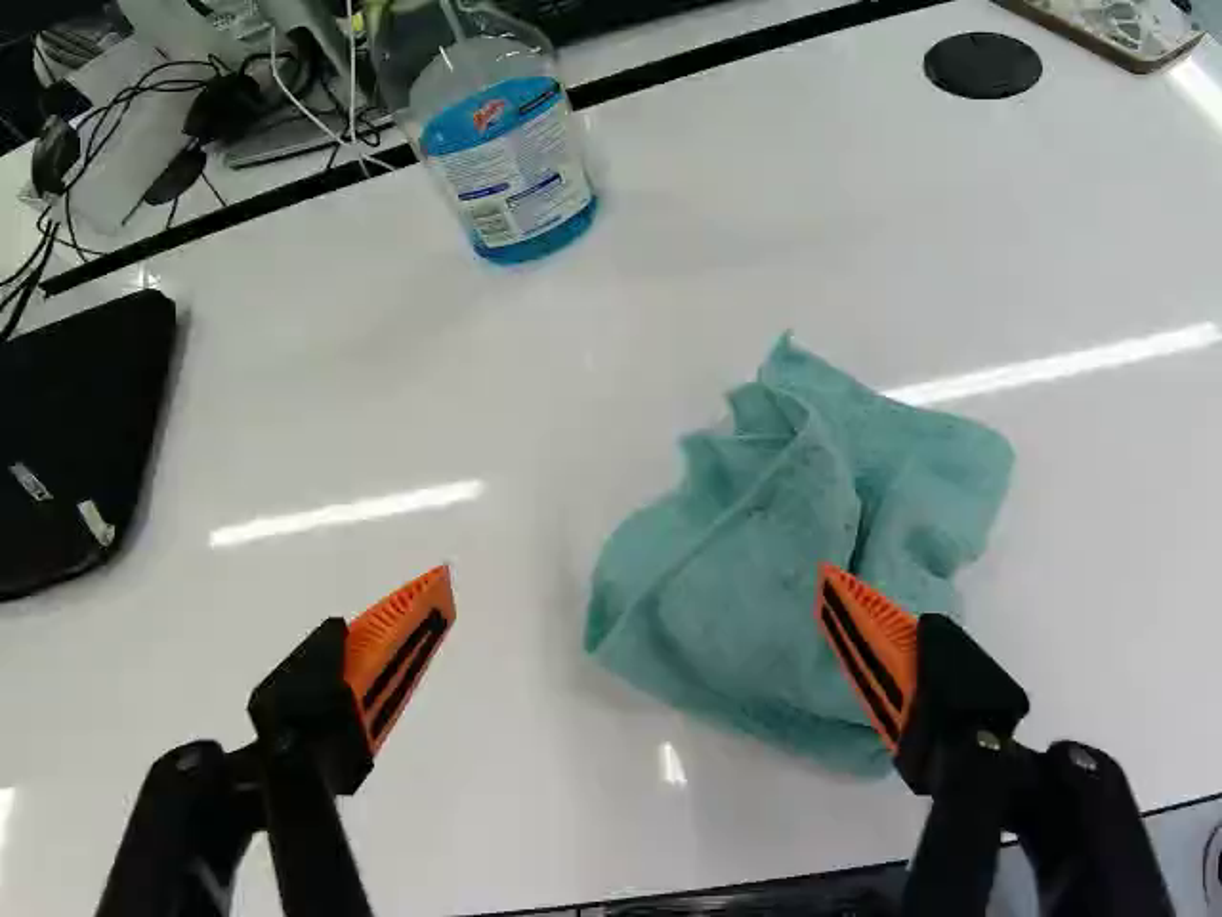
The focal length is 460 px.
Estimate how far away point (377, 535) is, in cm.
31.3
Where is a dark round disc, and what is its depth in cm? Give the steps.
Position in the image: (974, 65)
Endpoints: (925, 65), (1041, 65)
Size in the image = 1041 - 925 = 116 px
Real size: about 9.1 cm
Distance = focal length * real size / size in the image = 460 * 9.1 / 116 = 36.1 cm
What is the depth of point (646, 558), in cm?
23.8
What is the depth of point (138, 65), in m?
0.456
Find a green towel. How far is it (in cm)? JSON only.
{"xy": [821, 469], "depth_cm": 21.8}
